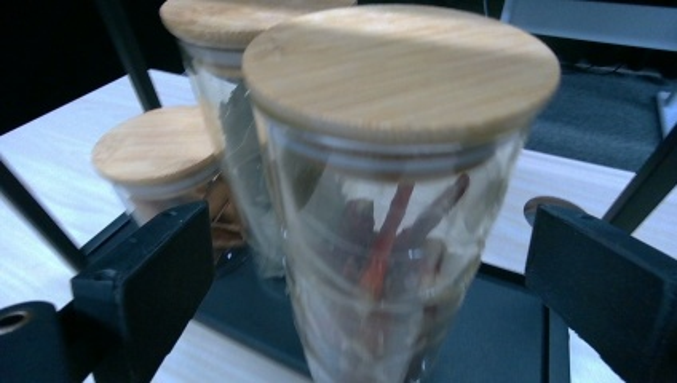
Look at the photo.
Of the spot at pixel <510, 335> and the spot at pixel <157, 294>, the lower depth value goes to the spot at pixel <157, 294>.
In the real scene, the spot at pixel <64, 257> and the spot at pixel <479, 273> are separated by 0.261 m, point to point.
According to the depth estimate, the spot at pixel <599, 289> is 0.068 m from the camera.
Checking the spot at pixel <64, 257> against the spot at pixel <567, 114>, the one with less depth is the spot at pixel <64, 257>.
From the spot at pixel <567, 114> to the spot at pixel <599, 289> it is 1.791 m.
